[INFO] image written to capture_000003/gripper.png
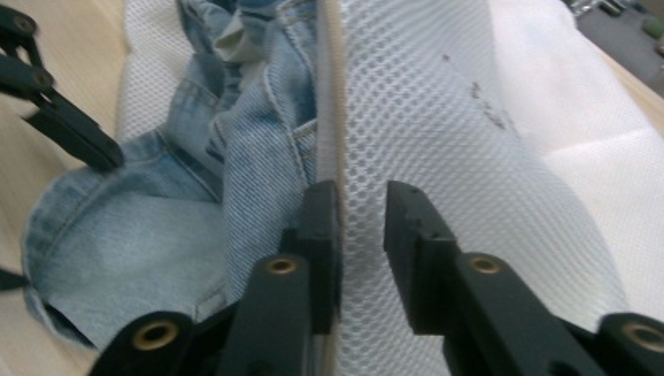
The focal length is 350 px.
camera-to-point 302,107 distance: 0.130m
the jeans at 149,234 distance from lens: 0.189m
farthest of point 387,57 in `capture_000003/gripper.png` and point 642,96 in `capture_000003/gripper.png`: point 642,96 in `capture_000003/gripper.png`
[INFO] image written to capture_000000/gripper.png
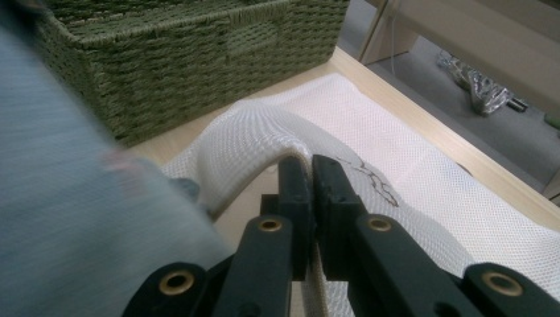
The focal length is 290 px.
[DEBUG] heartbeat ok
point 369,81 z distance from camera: 0.482m
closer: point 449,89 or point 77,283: point 77,283
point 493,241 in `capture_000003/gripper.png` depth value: 0.140m
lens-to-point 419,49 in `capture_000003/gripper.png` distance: 0.131m
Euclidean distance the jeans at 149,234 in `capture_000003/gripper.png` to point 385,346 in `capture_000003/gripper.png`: 0.148m
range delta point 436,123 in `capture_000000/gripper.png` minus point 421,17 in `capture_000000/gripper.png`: -0.976m
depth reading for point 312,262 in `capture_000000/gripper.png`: 0.083m
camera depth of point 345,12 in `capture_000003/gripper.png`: 0.110m
